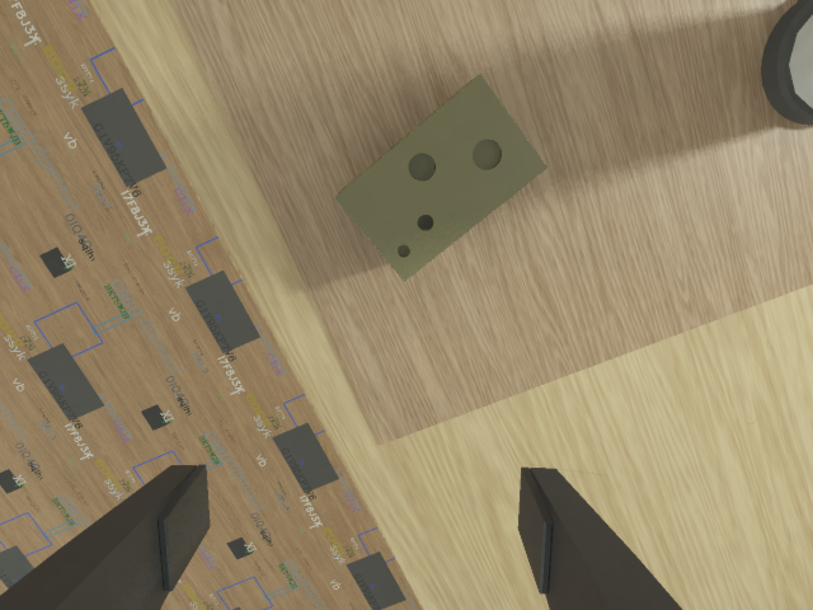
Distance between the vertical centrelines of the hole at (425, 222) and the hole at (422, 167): 34 mm
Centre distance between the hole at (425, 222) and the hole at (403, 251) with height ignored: 23 mm
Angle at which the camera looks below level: 73°
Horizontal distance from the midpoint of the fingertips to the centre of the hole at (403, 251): 25 mm
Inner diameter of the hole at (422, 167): 17 mm
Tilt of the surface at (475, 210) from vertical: 90°
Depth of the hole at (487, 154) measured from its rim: 7 mm
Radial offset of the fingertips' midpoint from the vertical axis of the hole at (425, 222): 48 mm
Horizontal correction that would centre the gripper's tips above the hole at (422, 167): 77 mm
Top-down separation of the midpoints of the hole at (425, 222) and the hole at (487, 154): 56 mm
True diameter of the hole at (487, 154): 18 mm
